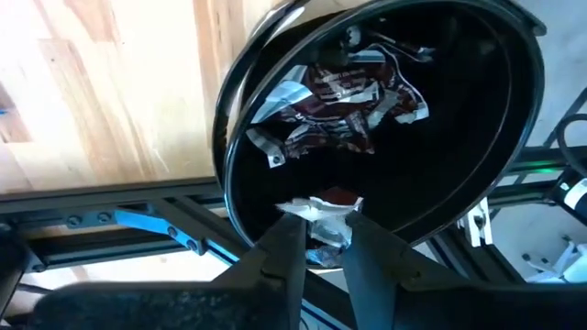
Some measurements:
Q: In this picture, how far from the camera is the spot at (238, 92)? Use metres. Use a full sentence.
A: The spot at (238, 92) appears at a camera distance of 0.130 m.
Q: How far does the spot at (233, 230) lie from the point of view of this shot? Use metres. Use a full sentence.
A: In this image, the depth of the spot at (233, 230) is roughly 0.220 m.
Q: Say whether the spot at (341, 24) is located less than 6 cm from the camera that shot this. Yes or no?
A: no
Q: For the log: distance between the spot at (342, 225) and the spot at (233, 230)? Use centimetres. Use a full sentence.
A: A straight line from the spot at (342, 225) to the spot at (233, 230) would be 14.3 cm long.
